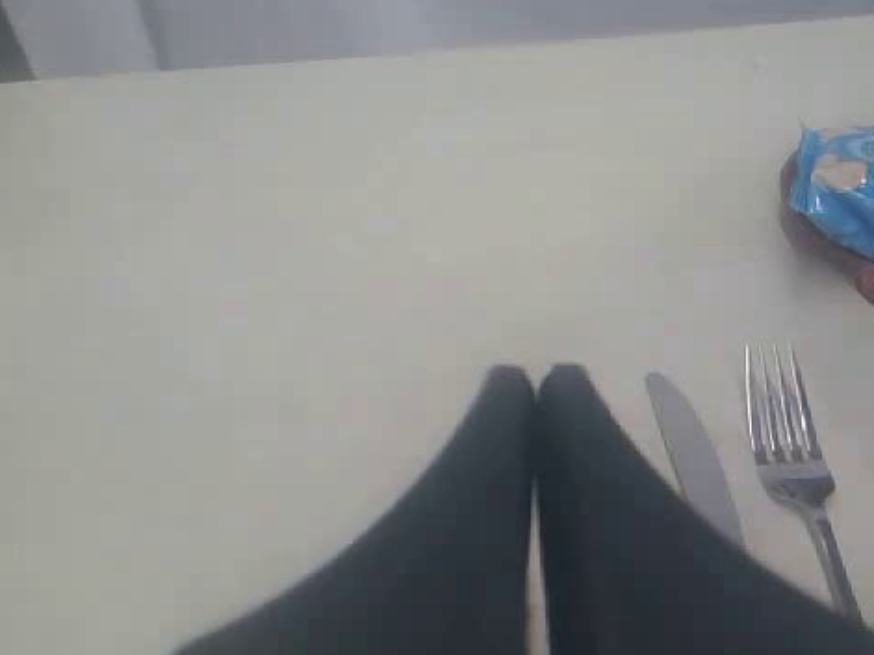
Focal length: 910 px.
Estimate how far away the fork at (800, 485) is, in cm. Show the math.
Actual size ≈ 2.5 cm
Edge pixels: (770, 495), (832, 476)
Size in pixels = sqrt((832 - 770)^2 + (495 - 476)^2) = 65 px
Distance from the camera = focal length * actual size / size in pixels = 910 * 2.5 / 65 = 35.0 cm
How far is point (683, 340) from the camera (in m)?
0.407
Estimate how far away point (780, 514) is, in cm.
32.6
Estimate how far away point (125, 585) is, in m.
0.315
